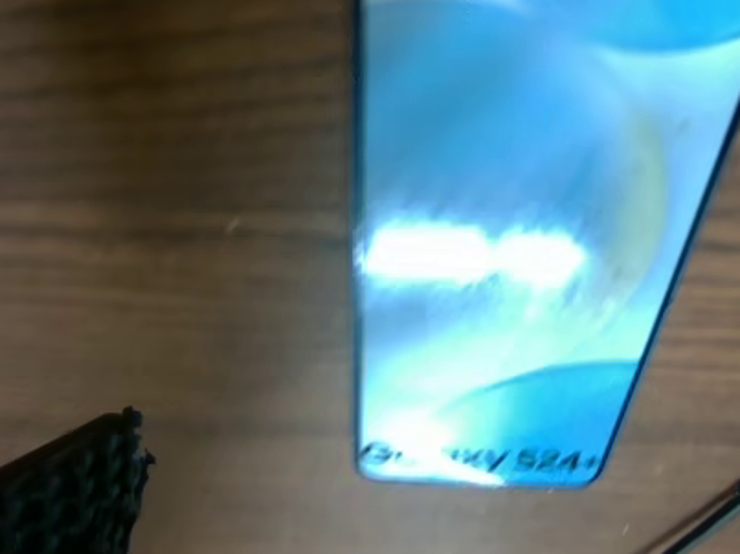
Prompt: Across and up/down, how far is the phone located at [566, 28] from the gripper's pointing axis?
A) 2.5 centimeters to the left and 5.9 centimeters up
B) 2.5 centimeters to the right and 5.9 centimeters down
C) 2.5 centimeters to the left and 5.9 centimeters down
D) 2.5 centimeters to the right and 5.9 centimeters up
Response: D

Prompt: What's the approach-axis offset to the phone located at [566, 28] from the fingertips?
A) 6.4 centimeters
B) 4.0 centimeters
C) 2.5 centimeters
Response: B

